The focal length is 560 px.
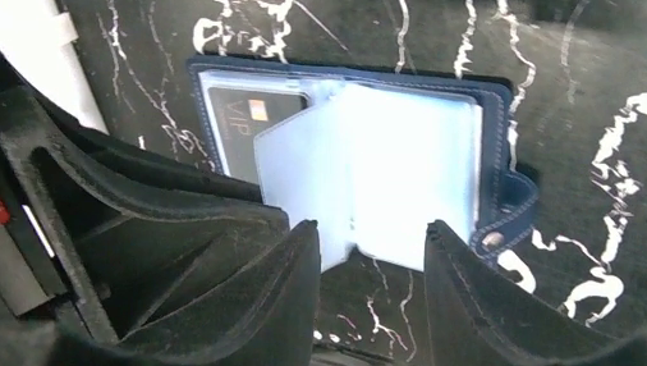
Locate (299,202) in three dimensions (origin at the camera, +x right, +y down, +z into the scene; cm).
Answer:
(-1.0, 0.9, 24.8)

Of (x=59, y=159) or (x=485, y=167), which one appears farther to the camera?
(x=485, y=167)

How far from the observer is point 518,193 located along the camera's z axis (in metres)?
0.244

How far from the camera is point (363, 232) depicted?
28.7cm

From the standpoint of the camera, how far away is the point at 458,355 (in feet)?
0.299

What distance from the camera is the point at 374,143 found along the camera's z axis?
0.837 feet

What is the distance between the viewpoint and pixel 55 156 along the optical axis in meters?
0.126

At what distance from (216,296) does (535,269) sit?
211 mm

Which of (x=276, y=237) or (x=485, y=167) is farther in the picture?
(x=485, y=167)

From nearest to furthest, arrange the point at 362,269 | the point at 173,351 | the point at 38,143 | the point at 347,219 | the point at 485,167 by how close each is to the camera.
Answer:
the point at 173,351
the point at 38,143
the point at 485,167
the point at 347,219
the point at 362,269

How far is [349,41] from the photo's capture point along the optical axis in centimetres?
23.8

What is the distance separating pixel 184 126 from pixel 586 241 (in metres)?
0.216

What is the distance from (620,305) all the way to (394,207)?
4.66 inches

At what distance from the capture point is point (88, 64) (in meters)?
0.318

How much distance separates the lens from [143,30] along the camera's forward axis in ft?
0.936

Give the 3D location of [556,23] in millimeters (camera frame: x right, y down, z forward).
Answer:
(87, -59, 195)

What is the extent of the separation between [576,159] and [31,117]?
0.195 m

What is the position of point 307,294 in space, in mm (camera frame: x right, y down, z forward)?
(-3, 25, 127)

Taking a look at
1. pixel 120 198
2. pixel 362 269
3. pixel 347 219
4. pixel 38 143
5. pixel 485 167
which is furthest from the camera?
pixel 362 269

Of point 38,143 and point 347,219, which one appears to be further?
point 347,219

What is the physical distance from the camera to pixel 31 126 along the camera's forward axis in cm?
12.2

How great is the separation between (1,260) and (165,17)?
0.181m

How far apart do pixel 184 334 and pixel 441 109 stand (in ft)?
0.576
